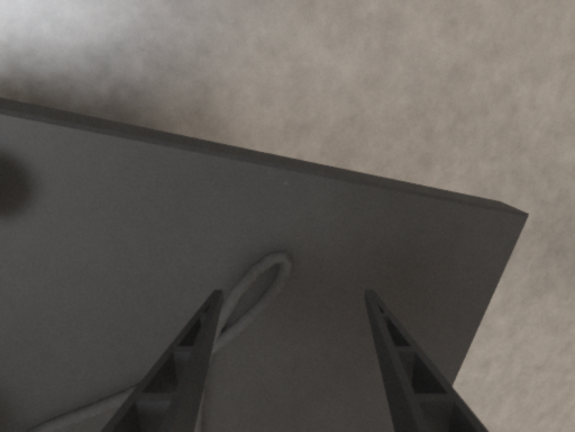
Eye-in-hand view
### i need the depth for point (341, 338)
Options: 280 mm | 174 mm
280 mm

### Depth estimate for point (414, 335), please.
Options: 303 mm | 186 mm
303 mm

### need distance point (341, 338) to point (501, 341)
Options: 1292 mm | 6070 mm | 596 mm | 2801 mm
1292 mm

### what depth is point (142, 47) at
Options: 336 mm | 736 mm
736 mm

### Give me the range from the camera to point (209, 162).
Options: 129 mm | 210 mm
210 mm

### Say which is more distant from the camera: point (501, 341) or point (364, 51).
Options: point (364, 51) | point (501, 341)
point (501, 341)

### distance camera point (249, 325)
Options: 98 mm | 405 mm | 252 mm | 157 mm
252 mm

